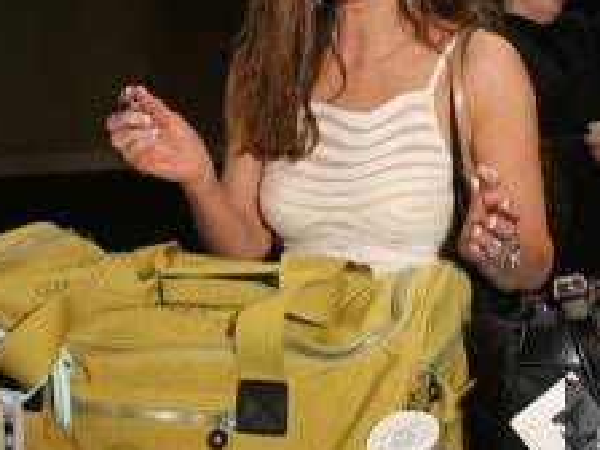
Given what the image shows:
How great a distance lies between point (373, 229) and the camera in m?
1.51

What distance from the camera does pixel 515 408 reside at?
1012mm

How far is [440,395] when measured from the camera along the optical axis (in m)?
1.07

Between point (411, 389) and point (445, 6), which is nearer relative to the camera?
point (411, 389)

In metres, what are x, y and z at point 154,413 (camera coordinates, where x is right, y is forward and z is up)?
(-0.13, 1.09, -0.18)

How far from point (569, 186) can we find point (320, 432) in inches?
54.6

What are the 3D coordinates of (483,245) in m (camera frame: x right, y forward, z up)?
(0.20, 1.25, -0.02)

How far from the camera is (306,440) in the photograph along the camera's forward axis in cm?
106

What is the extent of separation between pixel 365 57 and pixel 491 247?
447 millimetres

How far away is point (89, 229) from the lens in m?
8.43

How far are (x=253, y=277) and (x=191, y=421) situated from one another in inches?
7.0

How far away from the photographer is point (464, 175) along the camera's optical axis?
4.94 ft

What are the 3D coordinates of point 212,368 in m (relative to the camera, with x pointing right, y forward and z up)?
(-0.08, 1.09, -0.13)

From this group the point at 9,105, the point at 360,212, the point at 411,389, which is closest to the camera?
the point at 411,389

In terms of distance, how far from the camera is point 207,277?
120 centimetres

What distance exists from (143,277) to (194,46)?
11.5 meters

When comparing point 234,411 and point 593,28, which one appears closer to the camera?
point 234,411

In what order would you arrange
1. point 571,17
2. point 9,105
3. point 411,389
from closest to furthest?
1. point 411,389
2. point 571,17
3. point 9,105

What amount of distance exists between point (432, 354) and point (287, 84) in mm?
631

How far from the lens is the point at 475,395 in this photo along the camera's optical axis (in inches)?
43.2

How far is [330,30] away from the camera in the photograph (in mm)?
1636

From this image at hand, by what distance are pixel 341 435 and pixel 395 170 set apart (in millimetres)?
530

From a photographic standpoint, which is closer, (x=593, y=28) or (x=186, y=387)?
(x=186, y=387)
